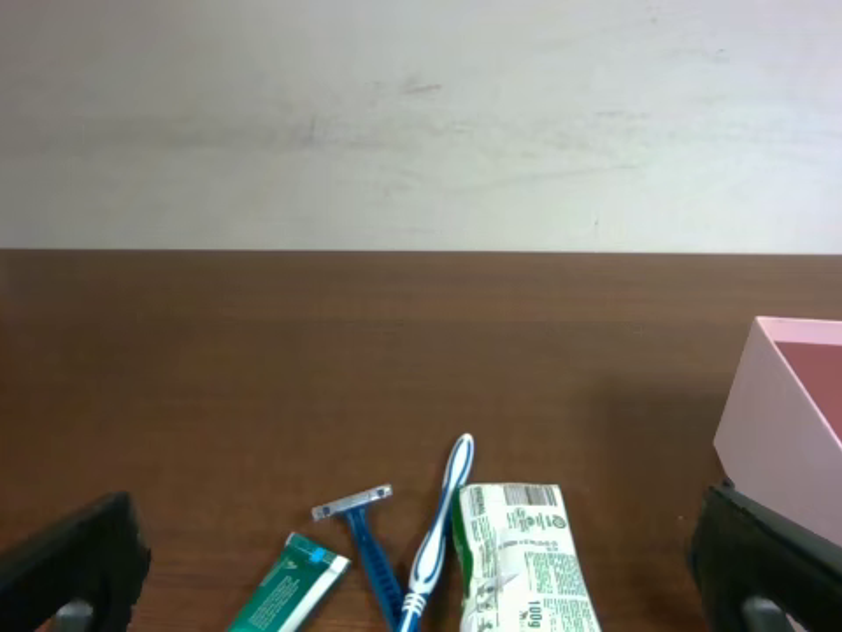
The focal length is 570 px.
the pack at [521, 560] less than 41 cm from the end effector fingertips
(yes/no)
yes
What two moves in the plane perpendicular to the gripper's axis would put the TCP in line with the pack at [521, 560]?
right 4.4 cm and down 13.5 cm
